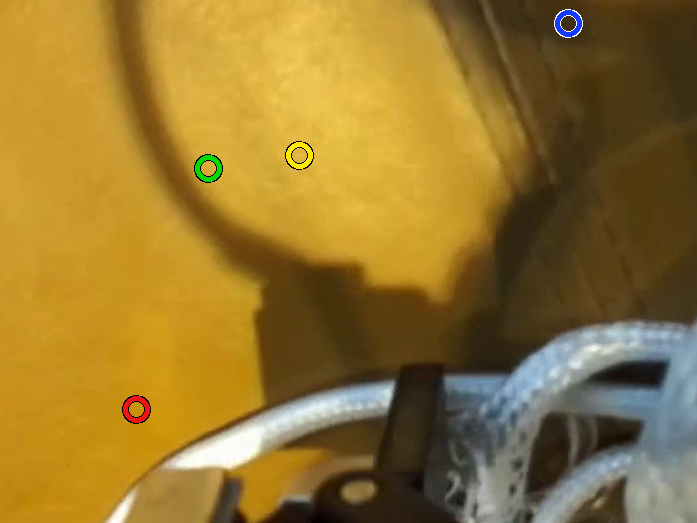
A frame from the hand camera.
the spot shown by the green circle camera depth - 15.4 centimetres
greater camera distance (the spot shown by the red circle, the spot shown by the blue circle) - the spot shown by the red circle
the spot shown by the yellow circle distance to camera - 15.0 centimetres
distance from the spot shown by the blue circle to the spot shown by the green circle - 6.0 centimetres
